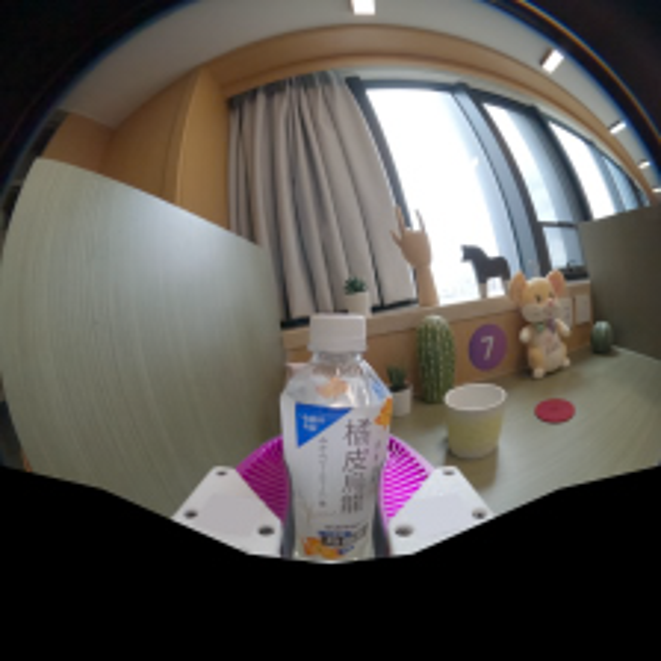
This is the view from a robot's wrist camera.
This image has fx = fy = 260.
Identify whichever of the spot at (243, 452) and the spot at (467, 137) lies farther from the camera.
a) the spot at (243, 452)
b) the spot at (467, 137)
b)
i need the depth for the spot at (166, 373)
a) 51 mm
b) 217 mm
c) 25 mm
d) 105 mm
b)
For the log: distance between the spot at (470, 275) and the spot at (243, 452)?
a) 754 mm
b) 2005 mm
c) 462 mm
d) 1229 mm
d)
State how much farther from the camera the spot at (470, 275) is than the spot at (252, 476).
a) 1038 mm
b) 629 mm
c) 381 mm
a)
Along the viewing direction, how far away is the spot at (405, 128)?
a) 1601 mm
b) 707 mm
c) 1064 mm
c)
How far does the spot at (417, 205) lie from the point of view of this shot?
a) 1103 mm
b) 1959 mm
a)
